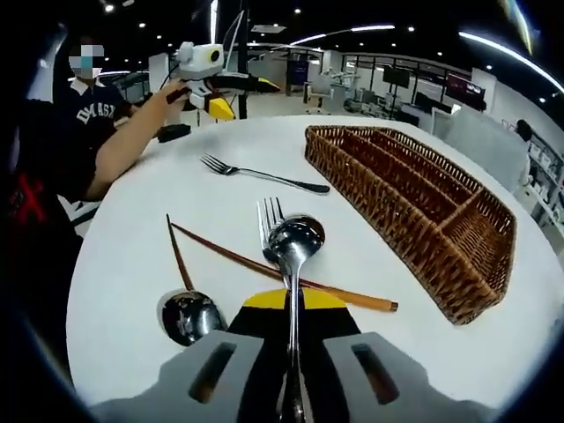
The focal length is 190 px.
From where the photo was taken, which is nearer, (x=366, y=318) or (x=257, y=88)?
(x=366, y=318)

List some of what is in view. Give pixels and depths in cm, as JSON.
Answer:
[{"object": "tray", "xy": [414, 207], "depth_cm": 13.7}, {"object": "spoon", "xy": [293, 243], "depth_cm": 14.2}]

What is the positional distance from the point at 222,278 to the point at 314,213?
11.8cm

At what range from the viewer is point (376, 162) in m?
0.27

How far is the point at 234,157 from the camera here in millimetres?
308

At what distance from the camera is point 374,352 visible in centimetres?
4.3

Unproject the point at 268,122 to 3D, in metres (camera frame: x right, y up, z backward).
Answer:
(-0.071, 0.242, -0.506)

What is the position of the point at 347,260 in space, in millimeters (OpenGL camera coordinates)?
(50, -51, -160)

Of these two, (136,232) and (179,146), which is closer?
(136,232)

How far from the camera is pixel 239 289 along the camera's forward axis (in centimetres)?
13.2

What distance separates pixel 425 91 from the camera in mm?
3414

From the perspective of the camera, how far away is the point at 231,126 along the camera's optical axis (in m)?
0.47

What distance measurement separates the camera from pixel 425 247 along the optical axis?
0.13 metres

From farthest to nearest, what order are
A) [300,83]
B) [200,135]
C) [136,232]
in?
1. [300,83]
2. [200,135]
3. [136,232]

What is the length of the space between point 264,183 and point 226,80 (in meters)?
0.21

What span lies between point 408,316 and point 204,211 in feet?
0.76

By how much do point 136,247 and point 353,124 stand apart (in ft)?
2.08

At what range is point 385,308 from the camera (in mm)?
116
